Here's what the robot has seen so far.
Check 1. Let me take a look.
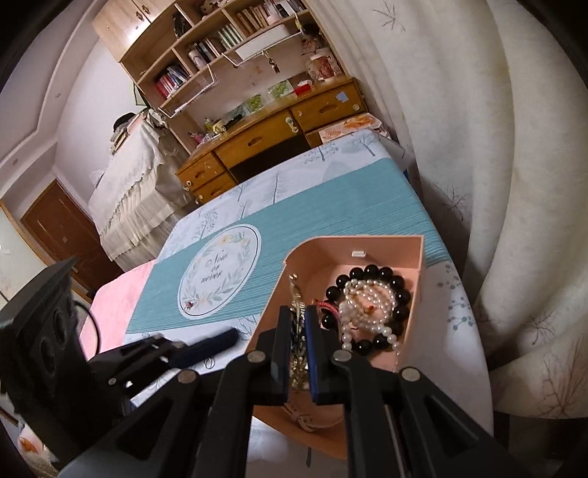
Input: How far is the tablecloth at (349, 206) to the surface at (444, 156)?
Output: I'd say 21.2 centimeters.
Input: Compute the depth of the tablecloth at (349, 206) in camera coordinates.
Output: 31.1 centimeters or so.
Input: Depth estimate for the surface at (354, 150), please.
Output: Roughly 41.5 centimeters.
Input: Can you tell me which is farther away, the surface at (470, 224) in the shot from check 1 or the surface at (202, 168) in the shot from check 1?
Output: The surface at (202, 168) in the shot from check 1, I'd say.
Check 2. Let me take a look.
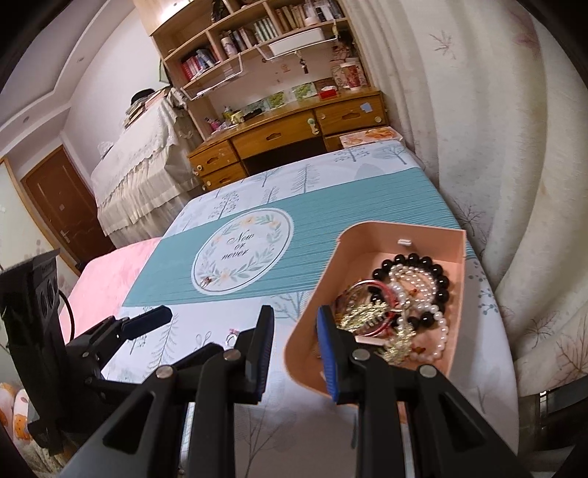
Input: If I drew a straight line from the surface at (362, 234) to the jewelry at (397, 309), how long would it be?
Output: Best guess: 9.7 centimeters.
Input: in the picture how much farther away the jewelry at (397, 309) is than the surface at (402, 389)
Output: Just about 11.0 centimeters.
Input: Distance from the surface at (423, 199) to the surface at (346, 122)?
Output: About 85.6 centimeters, straight-line.
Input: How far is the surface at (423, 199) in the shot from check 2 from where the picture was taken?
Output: Looks like 29.6 centimeters.
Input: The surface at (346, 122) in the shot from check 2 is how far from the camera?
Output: That's 94.6 centimeters.
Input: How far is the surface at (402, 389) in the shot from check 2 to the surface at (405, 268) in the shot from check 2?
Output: Looks like 17.1 centimeters.
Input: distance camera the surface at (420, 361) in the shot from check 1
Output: Depth: 14.7 centimeters.
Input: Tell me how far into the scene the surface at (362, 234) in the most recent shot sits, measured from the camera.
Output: I'd estimate 24.1 centimeters.
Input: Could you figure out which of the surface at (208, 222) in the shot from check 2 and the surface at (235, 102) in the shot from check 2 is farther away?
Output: The surface at (235, 102) in the shot from check 2, I'd say.
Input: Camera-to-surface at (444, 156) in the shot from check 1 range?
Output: 30.7 centimeters.
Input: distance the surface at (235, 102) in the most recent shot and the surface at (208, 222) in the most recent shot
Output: It comes to 140.3 centimeters.
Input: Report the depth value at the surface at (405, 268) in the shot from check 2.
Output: Roughly 21.4 centimeters.
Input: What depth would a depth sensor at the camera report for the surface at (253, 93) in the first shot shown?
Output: It's roughly 127.9 centimeters from the lens.
